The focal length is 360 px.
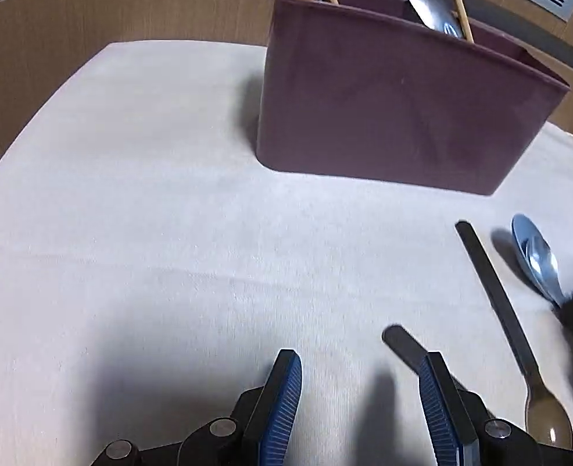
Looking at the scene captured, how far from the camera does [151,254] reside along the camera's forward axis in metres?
0.17

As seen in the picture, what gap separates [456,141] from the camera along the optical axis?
19.8 centimetres

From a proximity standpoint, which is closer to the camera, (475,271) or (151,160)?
(475,271)

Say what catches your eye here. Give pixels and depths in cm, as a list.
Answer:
- steel spoon (543, 261): 18.5 cm
- black-handled spoon (501, 308): 16.9 cm
- maroon utensil holder (391, 104): 18.0 cm

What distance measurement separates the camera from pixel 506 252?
19.9cm

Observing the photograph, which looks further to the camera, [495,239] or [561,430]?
[495,239]

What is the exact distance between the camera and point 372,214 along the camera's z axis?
20.3 cm

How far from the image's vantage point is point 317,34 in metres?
0.15

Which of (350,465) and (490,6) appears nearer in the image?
(350,465)

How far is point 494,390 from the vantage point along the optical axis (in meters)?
0.14

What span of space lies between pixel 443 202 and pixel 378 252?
71 millimetres

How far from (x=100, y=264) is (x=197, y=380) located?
76 millimetres

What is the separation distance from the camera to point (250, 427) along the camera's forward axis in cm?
7.7

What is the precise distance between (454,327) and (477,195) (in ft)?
0.39

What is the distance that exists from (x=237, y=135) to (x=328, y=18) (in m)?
0.11

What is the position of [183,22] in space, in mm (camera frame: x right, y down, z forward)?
(-118, -220, 321)

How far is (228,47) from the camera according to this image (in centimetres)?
33.1

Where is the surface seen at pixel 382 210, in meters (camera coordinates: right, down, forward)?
(0.057, -0.014, 0.207)
